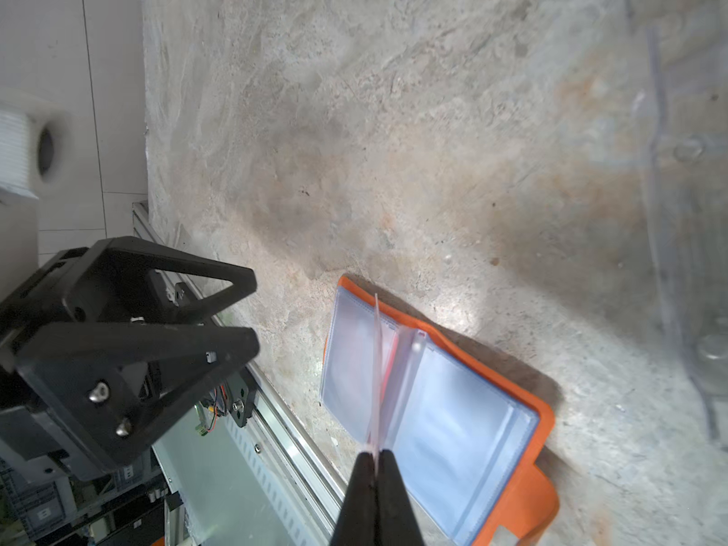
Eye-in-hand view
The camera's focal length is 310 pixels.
nearest pick (the spot at pixel <489, 190>, the spot at pixel <623, 201>) - The spot at pixel <623, 201>.
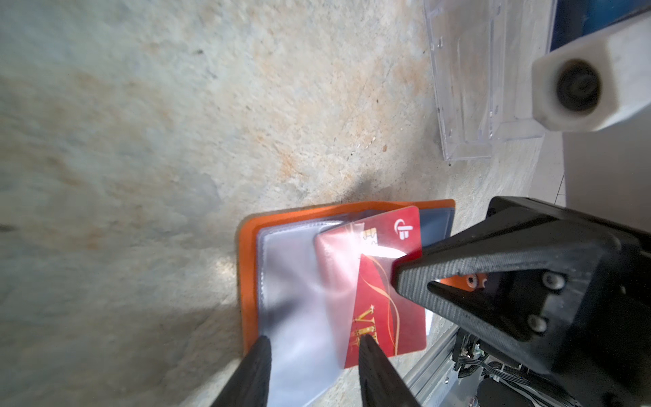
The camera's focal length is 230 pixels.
nearest pick (the spot at pixel <145, 339>, the spot at pixel <495, 285>) - The spot at pixel <145, 339>.
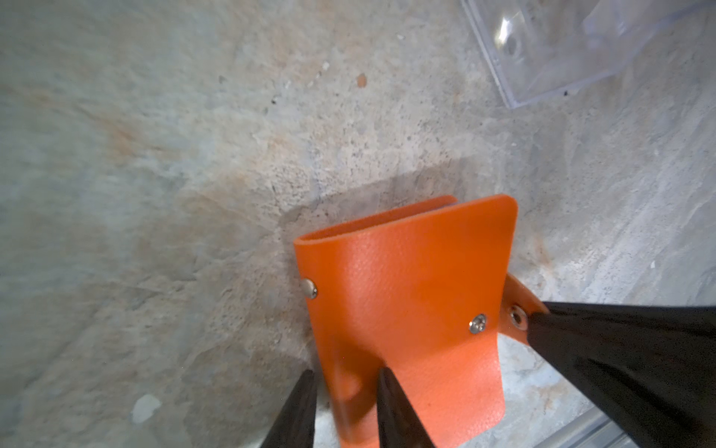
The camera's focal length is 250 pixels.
nearest pick (the spot at pixel <113, 361>, the spot at pixel <535, 271>) - The spot at pixel <113, 361>.
